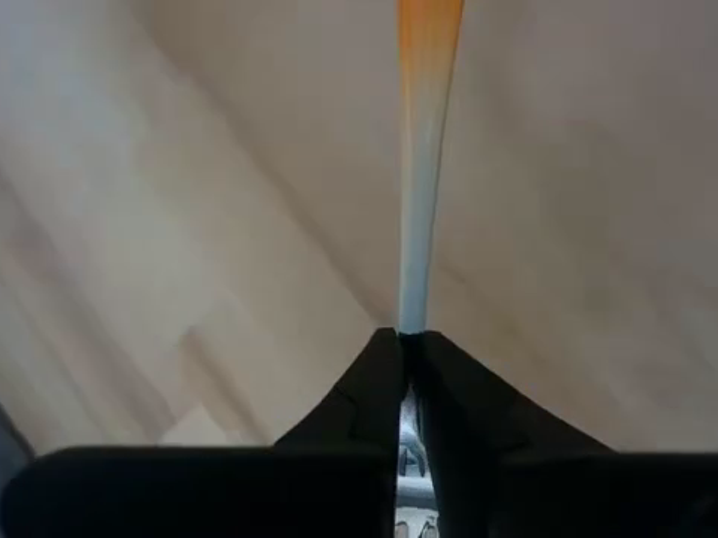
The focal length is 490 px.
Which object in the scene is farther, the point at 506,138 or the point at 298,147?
the point at 298,147

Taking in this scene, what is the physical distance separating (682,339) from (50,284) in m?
0.259

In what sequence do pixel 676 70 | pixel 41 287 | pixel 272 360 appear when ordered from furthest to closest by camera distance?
1. pixel 41 287
2. pixel 272 360
3. pixel 676 70

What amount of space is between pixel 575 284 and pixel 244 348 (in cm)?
12.2

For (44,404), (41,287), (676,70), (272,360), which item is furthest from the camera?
(44,404)

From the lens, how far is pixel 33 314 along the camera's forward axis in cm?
24.6

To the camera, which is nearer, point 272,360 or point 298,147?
point 298,147

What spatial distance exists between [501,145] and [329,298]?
7.5 centimetres

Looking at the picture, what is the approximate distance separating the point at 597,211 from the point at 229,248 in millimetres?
124

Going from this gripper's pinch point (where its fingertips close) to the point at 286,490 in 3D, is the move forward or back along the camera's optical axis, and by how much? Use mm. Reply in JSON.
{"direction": "back", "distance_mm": 74}

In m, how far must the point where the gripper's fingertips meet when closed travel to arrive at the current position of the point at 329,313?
0.064

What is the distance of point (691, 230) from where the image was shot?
4.58 inches

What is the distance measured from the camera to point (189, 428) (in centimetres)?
21.4

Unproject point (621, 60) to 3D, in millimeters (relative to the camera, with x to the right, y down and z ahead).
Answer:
(64, -51, 115)

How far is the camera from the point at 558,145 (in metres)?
0.125

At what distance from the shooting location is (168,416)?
218 mm

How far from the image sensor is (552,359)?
5.44 inches

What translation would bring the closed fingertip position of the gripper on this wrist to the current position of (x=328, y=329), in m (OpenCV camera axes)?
(-0.024, 0.001, 0.061)

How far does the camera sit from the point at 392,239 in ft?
0.498

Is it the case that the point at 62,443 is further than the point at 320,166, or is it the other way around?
the point at 62,443

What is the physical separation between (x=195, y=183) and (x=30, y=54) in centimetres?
9.8

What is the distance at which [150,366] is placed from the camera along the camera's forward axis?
21.6 centimetres

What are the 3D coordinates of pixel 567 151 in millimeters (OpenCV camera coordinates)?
(54, -31, 125)

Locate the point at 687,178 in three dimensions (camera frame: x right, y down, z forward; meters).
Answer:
(0.080, -0.022, 0.114)

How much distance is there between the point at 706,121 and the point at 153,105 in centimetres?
17.5

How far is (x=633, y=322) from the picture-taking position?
4.99 inches

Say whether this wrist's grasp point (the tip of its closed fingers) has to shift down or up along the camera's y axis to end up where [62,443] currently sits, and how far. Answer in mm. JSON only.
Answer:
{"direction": "down", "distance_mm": 74}
